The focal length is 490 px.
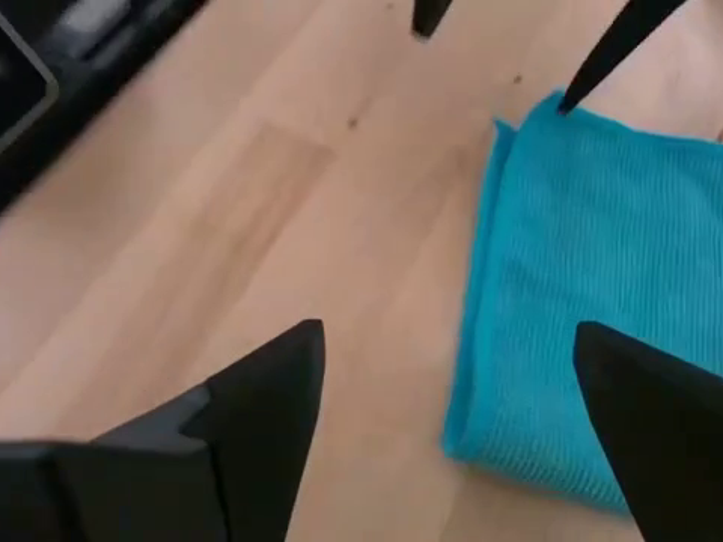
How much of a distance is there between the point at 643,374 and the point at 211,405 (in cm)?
7.0

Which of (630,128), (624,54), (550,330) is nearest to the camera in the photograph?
(624,54)

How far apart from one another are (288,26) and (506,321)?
16.5 cm

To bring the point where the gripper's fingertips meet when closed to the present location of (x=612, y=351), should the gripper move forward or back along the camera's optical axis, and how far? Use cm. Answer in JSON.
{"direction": "back", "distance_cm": 1.9}

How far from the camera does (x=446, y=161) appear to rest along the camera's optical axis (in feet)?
0.647

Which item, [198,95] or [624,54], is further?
[198,95]

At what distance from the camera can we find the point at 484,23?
0.228 metres

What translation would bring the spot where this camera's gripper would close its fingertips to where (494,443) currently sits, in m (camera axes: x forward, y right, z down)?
(0.045, 0.024, 0.036)

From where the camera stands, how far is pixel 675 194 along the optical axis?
188 mm

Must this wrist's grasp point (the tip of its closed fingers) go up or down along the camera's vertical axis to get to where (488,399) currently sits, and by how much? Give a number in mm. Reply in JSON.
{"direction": "down", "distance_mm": 23}

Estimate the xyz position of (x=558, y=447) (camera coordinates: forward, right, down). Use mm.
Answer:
(151, 63, 57)

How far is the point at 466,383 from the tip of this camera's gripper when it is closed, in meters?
0.059

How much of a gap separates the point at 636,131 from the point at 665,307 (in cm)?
7.9

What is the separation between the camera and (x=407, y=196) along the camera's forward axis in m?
0.191

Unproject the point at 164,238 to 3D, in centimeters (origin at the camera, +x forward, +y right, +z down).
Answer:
(18.4, -7.2, -1.2)

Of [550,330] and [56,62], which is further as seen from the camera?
[56,62]

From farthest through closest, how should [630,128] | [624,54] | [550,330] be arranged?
1. [630,128]
2. [550,330]
3. [624,54]

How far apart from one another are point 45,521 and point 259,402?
0.040 meters

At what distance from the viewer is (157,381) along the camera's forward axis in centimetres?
16.4

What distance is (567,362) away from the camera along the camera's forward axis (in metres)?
0.098

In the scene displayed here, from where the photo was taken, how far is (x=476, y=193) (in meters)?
0.191

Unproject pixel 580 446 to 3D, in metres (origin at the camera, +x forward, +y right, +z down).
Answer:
(0.151, 0.070, 0.056)

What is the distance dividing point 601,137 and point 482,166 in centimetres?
5.3

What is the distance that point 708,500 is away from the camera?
60 millimetres

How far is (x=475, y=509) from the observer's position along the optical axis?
147 mm

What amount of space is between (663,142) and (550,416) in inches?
5.07
